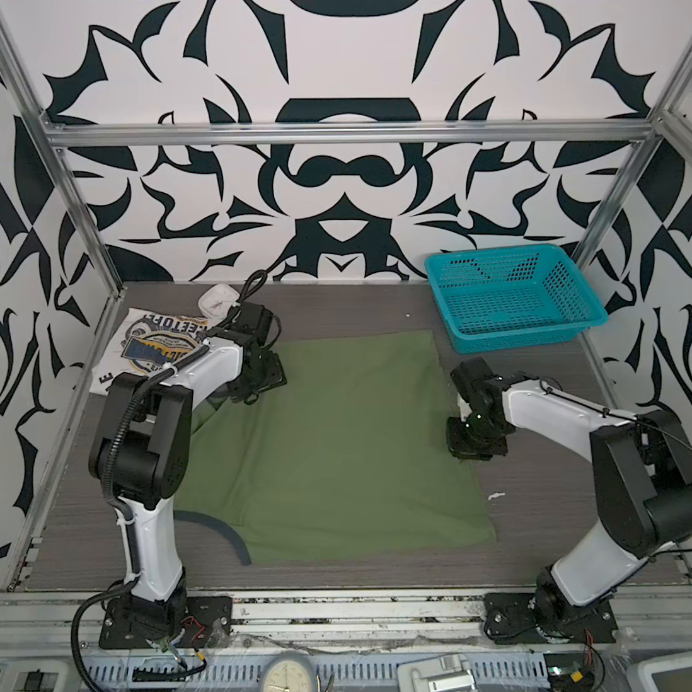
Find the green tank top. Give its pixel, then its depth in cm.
(359, 450), 94.5 cm
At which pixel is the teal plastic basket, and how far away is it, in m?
(527, 295), 1.217 m
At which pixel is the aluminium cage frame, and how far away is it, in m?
(62, 137), 0.953 m
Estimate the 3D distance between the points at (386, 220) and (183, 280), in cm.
55.9
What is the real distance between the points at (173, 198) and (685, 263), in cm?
105.0
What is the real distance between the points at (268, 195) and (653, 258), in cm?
81.8
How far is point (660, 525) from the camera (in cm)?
46.6
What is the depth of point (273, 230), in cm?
114.8
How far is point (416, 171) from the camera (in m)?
1.050
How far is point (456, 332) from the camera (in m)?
1.005
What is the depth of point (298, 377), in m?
1.034
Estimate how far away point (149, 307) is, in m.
1.144
